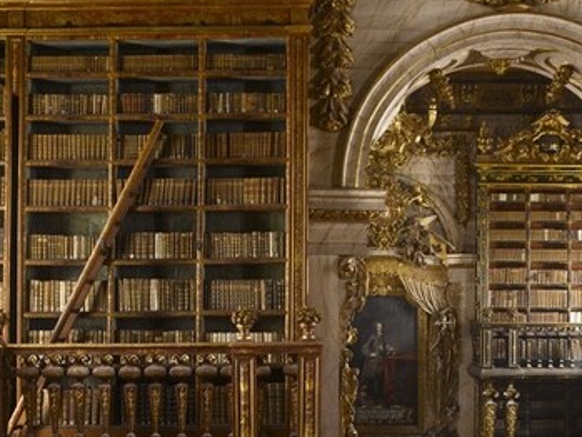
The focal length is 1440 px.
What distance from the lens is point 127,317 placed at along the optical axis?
926 centimetres

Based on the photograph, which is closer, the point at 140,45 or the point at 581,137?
the point at 140,45

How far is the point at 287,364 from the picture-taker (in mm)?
8801

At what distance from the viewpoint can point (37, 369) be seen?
8.75 m

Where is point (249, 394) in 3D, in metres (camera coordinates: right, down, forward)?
(-0.25, 1.05, 8.64)

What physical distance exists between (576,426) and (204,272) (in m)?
6.22

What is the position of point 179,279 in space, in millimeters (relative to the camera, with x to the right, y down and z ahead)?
(-729, 398, 9461)

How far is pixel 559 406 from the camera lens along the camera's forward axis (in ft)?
46.5

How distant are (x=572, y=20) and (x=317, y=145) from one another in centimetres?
193

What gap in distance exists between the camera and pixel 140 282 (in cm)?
925

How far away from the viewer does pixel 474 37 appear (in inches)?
382

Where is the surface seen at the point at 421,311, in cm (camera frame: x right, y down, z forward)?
(130, 93, 1435)

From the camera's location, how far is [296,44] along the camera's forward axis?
30.0 ft

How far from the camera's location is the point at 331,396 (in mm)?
9493

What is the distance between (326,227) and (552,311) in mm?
5241

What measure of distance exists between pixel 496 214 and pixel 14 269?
6.33 metres

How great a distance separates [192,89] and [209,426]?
2245mm

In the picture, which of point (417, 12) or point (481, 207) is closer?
point (417, 12)

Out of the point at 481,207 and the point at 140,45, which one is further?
the point at 481,207

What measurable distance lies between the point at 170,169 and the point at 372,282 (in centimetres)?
524

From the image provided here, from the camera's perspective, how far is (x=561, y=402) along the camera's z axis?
14.2m
